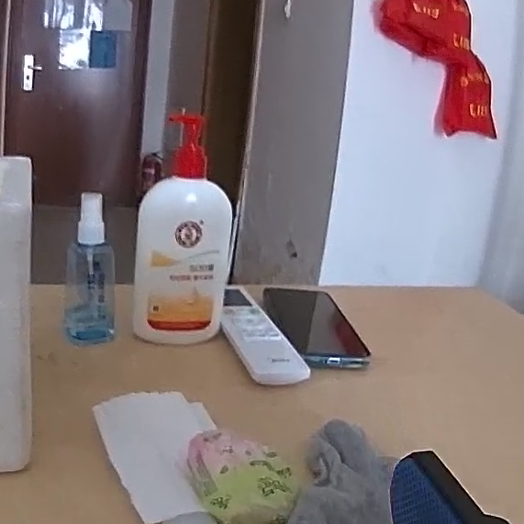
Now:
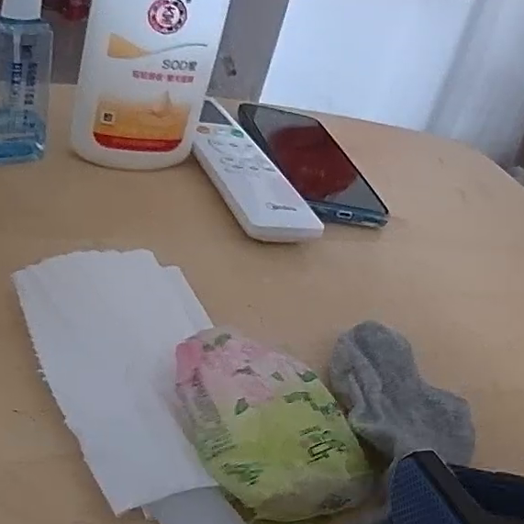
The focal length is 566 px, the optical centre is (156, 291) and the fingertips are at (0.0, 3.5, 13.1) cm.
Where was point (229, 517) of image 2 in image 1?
out of view
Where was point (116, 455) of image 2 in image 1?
[150, 498]
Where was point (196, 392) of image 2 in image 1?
[198, 464]
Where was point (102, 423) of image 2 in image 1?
[143, 484]
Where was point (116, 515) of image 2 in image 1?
out of view
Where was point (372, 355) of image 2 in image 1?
[334, 442]
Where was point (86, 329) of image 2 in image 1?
[136, 435]
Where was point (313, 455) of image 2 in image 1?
[264, 492]
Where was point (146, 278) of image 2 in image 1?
[175, 407]
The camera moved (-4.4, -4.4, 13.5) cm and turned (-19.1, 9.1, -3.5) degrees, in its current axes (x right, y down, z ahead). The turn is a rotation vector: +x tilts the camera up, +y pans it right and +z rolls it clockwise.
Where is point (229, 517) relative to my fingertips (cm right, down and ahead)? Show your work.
Match in image 1: out of view, so can't triangulate
Depth by eye ≈ 16.7 cm
Right of the camera ≈ 2.3 cm
Down from the camera ≈ 7.1 cm
From the fingertips = (right, down, depth) − fingertips = (2.3, 7.1, 16.7) − (0.0, 3.5, 13.1) = (2.3, 3.6, 3.6) cm
If I closed now, would that point be between the fingertips? no
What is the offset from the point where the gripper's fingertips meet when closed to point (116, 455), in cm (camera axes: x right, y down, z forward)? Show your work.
Match in image 1: (150, 498)
Lens distortion: small
With the camera's turn undone = (150, 498) rotated by (19.1, -9.1, 3.5) degrees = (55, 299)
Disparity in y = 299 − 455 = -156 px
Pixels from centre = 299 − 291 = 8 px
Depth = (focal length × move down − pixels from centre × move ahead) ÷ disparity = (566 × (-4.4) − 8 × 13.5) ÷ (-156) = (-2490.4 − 108) ÷ (-156) = -2598.4 ÷ (-156) = 16.7 cm
Right of the camera ≈ -1.2 cm
Down from the camera ≈ 5.0 cm
From the fingertips = (right, down, depth) − fingertips = (-1.2, 5.0, 16.7) − (0.0, 3.5, 13.1) = (-1.2, 1.5, 3.6) cm
If I closed now, would that point be between the fingertips? no
